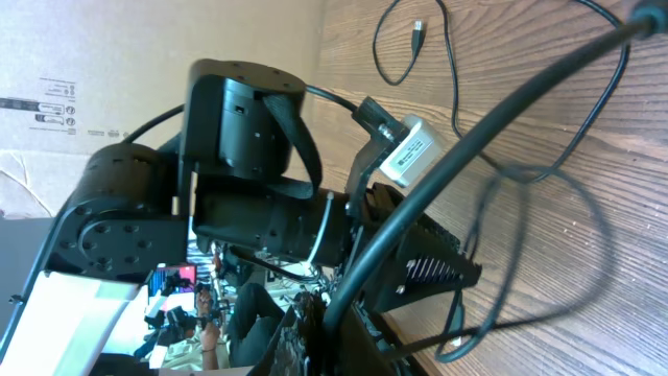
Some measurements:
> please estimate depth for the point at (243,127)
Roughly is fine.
8 inches
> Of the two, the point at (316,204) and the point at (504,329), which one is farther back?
the point at (504,329)
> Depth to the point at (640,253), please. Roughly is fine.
10 inches
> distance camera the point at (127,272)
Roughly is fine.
8 inches
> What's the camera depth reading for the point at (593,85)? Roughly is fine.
12 inches
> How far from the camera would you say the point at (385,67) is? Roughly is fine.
23 inches
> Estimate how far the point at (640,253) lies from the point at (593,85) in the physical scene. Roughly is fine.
6 inches
